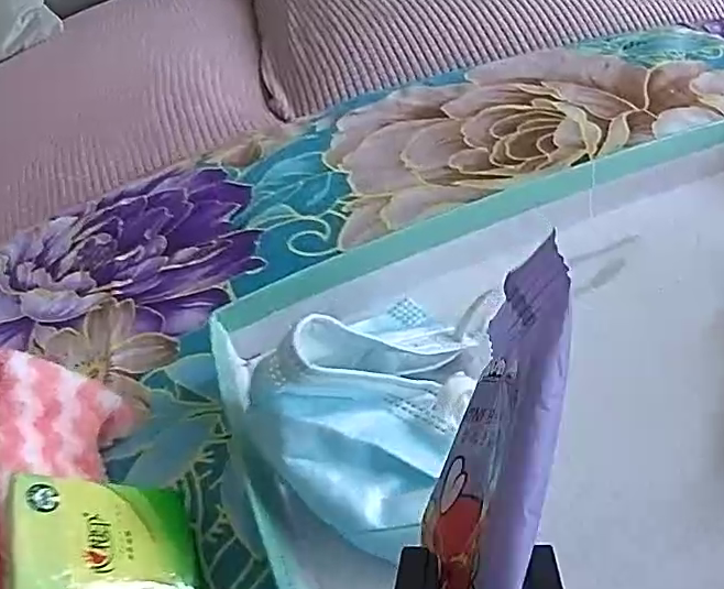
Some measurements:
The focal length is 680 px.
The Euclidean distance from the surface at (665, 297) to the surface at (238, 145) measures 0.273 m.
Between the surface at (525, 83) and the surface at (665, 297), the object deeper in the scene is the surface at (525, 83).
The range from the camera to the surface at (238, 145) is 0.412 m.
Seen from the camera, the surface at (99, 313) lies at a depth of 0.327 m.
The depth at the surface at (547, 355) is 0.103 m.
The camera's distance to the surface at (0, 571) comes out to 0.207 m.
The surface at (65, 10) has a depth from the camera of 0.809 m.
